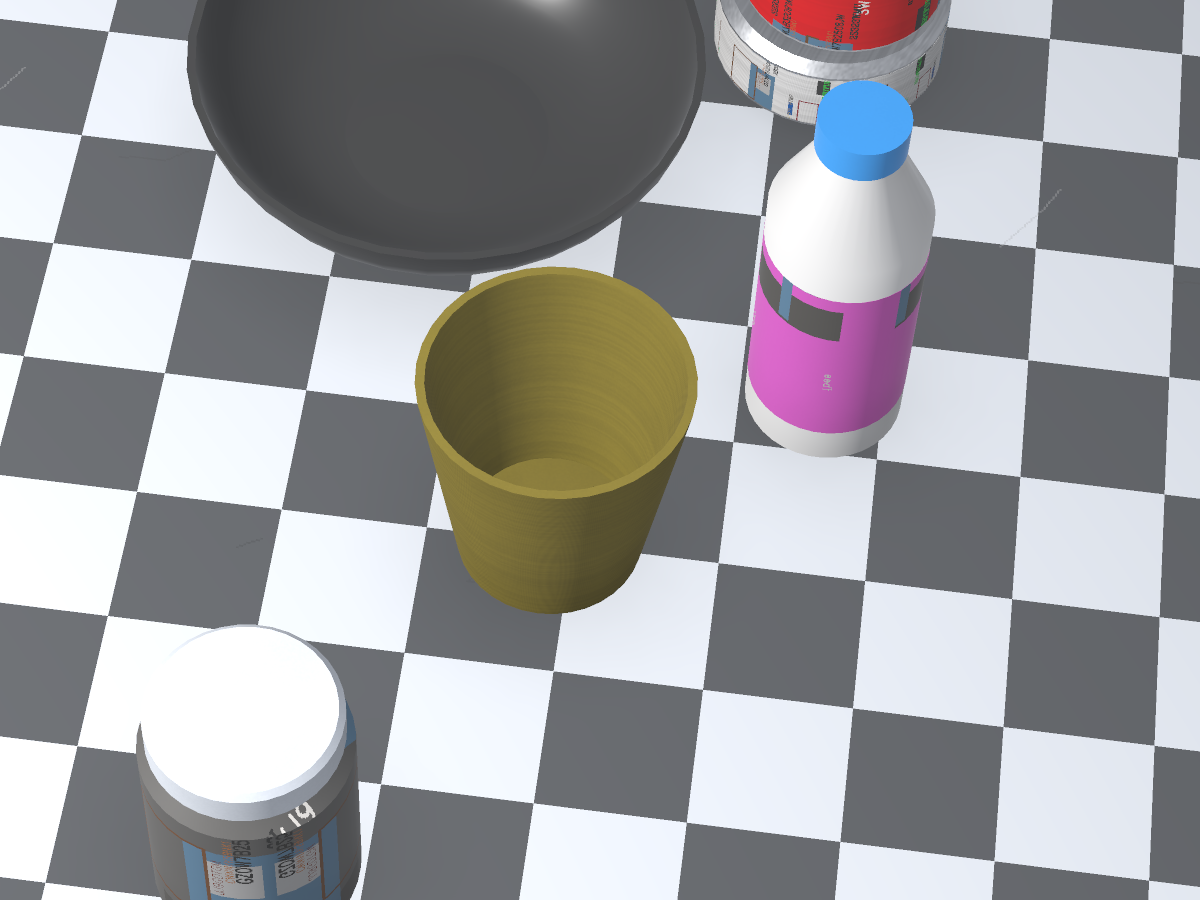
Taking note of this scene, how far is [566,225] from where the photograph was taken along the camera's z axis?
1.25 metres

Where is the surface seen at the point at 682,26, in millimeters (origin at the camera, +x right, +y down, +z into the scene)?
(29, -151, 1266)

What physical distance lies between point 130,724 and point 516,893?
13.9 cm

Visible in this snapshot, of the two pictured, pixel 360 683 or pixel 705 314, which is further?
pixel 705 314

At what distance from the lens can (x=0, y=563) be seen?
1.18 metres

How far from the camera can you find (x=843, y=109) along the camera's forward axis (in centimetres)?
110.7

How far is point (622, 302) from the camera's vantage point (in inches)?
44.99

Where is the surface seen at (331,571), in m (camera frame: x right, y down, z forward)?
(-0.090, 0.041, 1.183)

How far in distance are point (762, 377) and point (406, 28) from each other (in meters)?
0.21

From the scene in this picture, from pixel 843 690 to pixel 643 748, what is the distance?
70 mm

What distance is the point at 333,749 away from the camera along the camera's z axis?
3.387ft

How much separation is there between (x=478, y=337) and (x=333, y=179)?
14.4cm

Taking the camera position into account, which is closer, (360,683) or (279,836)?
(279,836)

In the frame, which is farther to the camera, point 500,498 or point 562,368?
point 562,368

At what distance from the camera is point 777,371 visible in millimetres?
1186

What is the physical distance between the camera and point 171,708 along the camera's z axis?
1036mm

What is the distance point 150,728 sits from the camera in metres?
1.03
